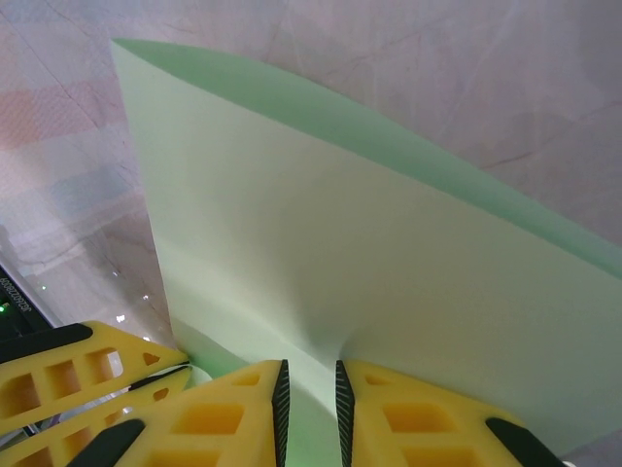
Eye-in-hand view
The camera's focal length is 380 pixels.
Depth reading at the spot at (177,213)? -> 99 mm from the camera.
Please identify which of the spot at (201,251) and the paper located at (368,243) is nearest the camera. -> The paper located at (368,243) is closest.
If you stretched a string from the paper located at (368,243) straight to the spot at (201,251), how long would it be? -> About 53 mm apart.
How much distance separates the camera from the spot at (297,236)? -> 75 mm.
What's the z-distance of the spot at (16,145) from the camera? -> Estimated at 172 mm.
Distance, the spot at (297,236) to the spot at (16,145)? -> approx 167 mm
